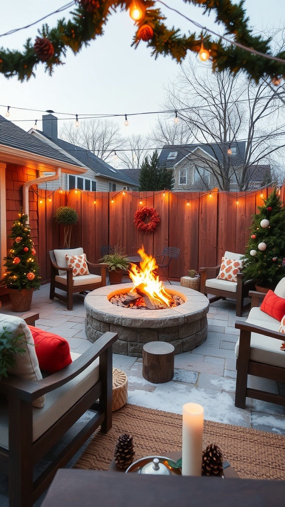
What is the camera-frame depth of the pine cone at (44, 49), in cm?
135.8
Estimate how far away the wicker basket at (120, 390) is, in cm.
247.9
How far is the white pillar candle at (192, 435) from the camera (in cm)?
112.5
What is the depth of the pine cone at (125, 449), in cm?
138.8
